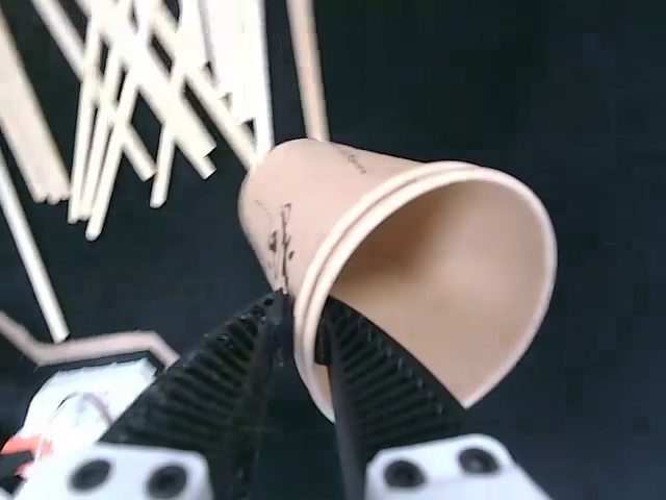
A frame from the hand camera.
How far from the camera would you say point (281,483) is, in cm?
28.8
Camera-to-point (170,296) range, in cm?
24.3
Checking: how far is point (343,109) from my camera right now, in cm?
22.3
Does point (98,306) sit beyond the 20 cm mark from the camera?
Yes.
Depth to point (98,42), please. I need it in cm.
20.3
